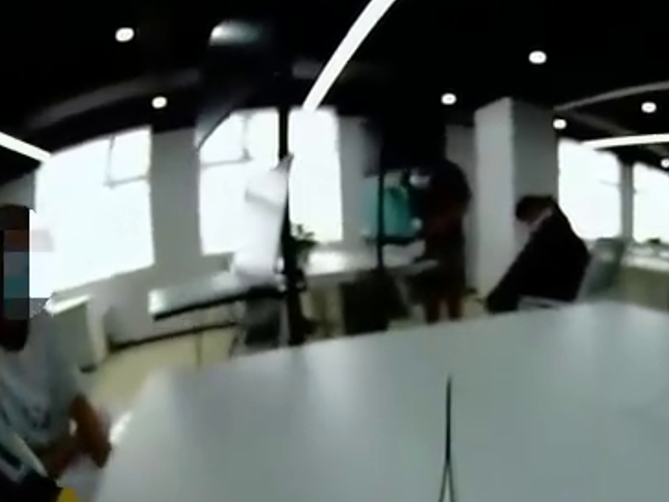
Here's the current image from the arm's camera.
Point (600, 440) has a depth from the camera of 0.3m.
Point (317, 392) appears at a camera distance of 0.5m.
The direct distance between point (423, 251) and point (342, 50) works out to 1.7m.
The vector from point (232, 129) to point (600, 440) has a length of 4.2m.
